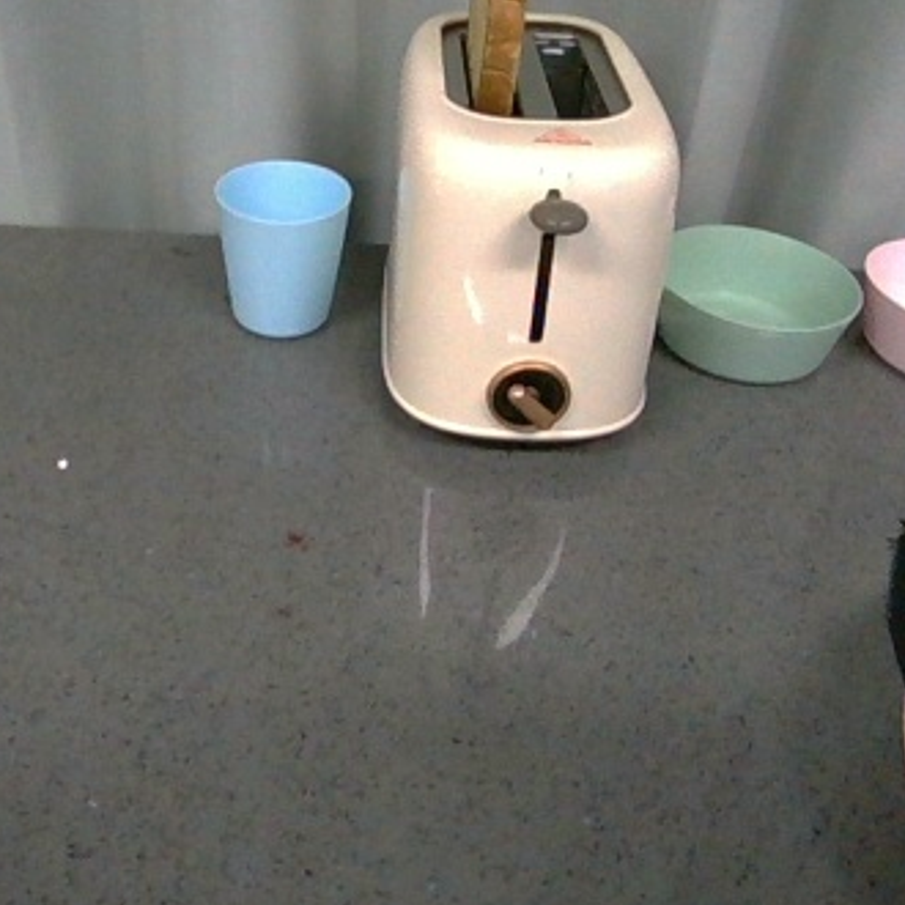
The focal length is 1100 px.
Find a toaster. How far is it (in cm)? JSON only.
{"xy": [530, 215], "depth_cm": 46.9}
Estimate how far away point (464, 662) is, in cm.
44.7
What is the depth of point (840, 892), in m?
0.365
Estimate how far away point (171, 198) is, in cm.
76.5
